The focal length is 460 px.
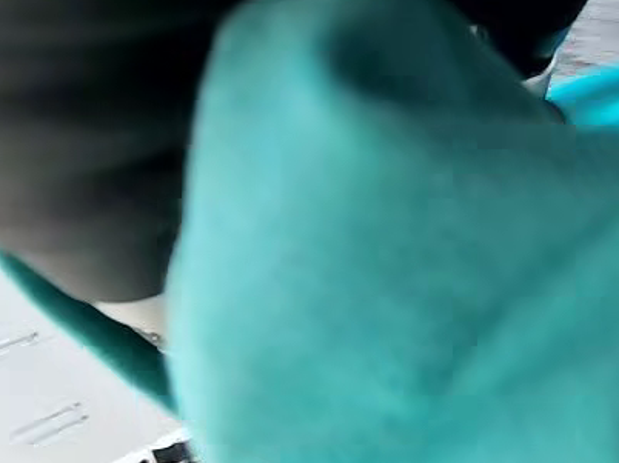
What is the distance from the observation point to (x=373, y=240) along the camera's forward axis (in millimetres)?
54

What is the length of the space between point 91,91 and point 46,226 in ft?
0.087

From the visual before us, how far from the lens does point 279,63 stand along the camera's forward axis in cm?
5.8

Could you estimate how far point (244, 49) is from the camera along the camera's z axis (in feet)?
0.198

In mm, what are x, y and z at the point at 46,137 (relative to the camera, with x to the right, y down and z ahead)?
(-33, -12, 67)

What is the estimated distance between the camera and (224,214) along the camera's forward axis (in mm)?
63

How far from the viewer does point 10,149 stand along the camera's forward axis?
0.068 meters

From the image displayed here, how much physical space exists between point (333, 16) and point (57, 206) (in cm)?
4.9

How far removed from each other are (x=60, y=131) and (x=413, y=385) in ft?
0.182

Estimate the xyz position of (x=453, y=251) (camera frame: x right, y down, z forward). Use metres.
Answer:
(0.017, 0.002, 0.053)

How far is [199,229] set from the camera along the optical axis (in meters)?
0.065

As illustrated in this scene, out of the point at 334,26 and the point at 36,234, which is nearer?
the point at 334,26

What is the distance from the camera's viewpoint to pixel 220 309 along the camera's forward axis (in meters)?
0.063

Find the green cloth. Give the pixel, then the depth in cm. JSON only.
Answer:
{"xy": [502, 366], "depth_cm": 5.2}

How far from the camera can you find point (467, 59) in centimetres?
6.2

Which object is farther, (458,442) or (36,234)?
(36,234)

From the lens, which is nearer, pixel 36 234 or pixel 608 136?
pixel 608 136
